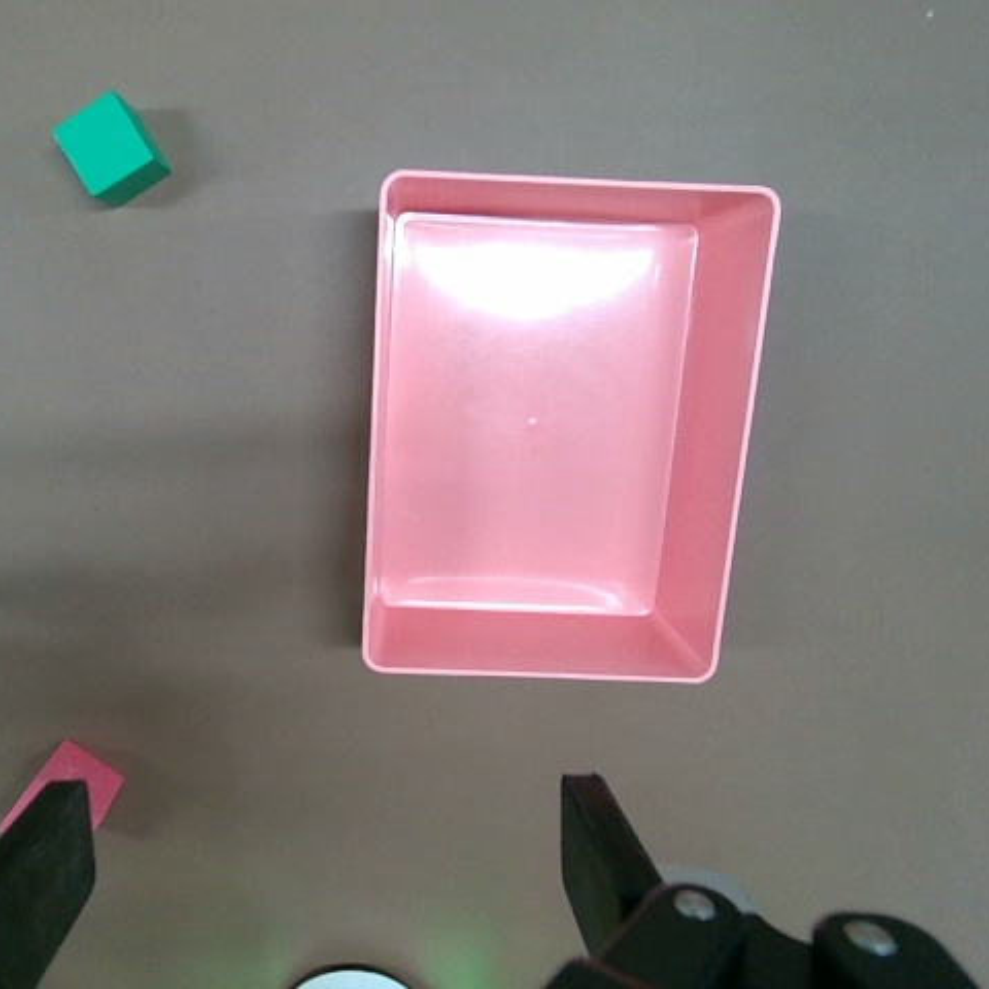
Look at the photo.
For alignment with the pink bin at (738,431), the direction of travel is right.
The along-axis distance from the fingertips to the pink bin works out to 35.7 cm.
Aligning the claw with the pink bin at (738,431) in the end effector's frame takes 24.6 cm to the right and 6.1 cm up.
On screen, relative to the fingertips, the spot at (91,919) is lower.
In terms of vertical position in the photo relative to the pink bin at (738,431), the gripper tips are further down.
